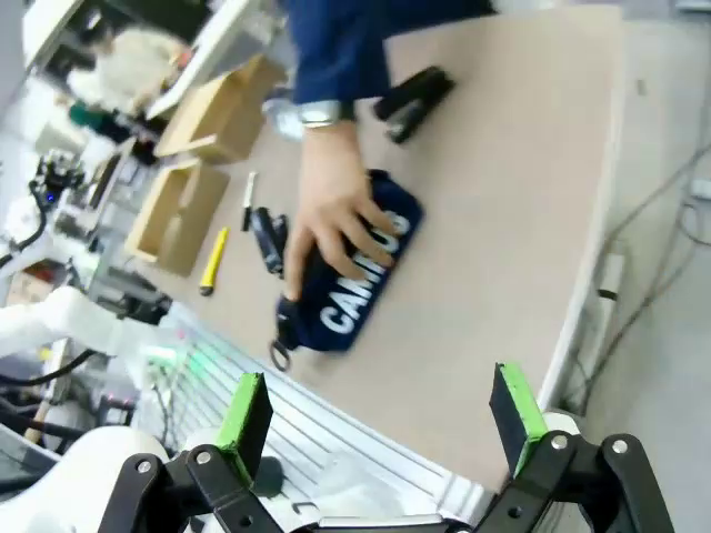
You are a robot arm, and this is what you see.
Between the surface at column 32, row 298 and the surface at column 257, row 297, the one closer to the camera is the surface at column 257, row 297.
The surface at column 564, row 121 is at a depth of 38 cm.
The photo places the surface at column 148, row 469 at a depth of 8 cm.
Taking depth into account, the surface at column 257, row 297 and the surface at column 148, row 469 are 55 cm apart.
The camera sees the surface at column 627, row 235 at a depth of 106 cm.
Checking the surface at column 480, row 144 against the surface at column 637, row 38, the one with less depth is the surface at column 480, row 144.
